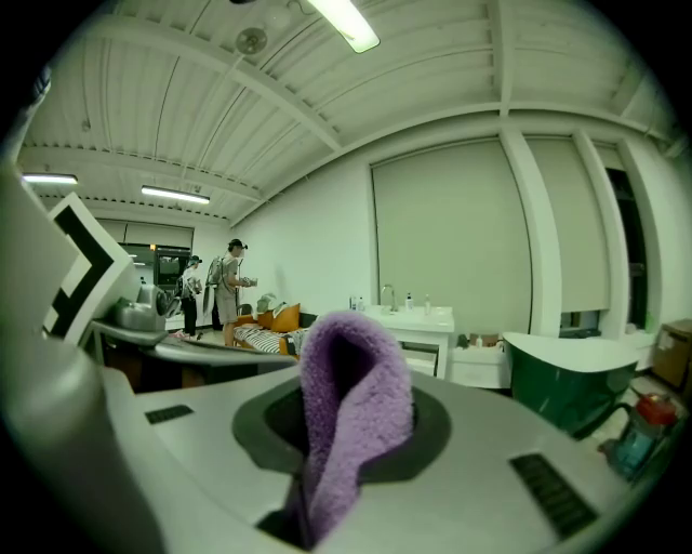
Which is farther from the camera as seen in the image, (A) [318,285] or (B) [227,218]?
(B) [227,218]

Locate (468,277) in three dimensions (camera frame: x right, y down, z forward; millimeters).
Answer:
(1137, -22, 1337)

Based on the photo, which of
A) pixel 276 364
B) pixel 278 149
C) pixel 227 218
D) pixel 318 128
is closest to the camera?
pixel 276 364

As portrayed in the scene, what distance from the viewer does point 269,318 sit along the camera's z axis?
2252 millimetres

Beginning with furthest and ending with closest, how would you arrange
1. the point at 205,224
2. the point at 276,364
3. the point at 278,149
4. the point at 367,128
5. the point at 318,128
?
the point at 205,224 > the point at 278,149 > the point at 367,128 > the point at 318,128 > the point at 276,364

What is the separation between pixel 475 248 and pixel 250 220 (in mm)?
4085

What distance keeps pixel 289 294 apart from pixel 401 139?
254.1 centimetres

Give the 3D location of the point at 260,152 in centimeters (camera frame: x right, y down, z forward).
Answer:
(-121.5, -177.5, 177.2)

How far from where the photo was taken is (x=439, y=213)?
1.465m

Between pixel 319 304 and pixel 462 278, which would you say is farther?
pixel 319 304

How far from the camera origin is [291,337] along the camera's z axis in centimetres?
148.6

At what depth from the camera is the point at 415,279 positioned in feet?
5.273

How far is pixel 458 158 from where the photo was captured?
130.7 centimetres

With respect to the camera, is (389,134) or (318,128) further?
(389,134)

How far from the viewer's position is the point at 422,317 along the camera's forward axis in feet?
3.816

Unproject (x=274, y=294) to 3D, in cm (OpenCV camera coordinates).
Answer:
(-123.4, 25.1, 260.7)

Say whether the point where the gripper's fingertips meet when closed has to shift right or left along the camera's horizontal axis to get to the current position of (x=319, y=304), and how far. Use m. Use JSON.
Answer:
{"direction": "left", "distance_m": 0.353}

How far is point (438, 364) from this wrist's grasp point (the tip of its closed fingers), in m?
1.103

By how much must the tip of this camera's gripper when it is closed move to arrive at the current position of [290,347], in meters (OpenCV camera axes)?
(-0.539, 0.595, 1.343)

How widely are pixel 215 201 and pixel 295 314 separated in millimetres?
3143

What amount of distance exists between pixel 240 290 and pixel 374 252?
10.861 ft

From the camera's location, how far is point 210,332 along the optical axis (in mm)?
2823

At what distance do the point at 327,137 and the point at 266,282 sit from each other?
7.950 ft

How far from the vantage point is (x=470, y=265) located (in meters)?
1.325

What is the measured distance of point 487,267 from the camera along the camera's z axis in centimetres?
124.3

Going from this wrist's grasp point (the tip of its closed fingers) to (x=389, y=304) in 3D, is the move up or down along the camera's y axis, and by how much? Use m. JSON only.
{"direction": "down", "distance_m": 0.216}

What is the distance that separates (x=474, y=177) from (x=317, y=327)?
2037 mm
